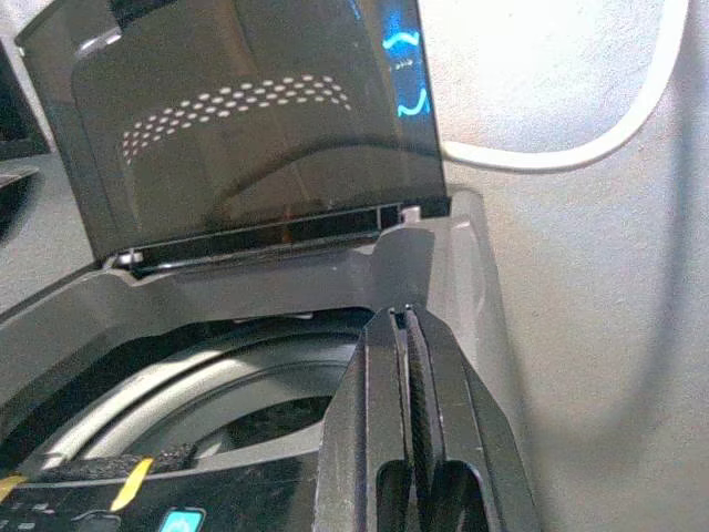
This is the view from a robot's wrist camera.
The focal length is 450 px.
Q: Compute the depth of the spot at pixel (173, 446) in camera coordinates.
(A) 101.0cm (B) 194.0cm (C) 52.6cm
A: (C)
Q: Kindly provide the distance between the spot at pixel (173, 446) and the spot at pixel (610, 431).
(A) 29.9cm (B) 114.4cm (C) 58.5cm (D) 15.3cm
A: (C)
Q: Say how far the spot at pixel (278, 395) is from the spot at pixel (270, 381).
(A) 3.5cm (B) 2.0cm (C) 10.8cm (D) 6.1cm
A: (B)
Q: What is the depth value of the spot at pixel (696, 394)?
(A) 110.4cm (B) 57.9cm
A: (B)
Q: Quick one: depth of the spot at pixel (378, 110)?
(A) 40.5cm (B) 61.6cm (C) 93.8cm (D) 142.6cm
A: (A)
